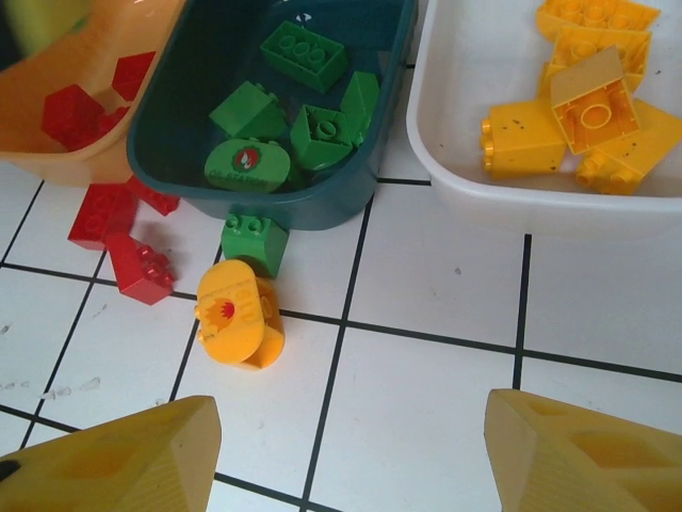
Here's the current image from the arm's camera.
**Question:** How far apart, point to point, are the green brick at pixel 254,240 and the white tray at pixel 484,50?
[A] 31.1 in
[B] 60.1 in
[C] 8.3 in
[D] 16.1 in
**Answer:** [C]

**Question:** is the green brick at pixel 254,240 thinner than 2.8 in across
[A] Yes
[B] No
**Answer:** [A]

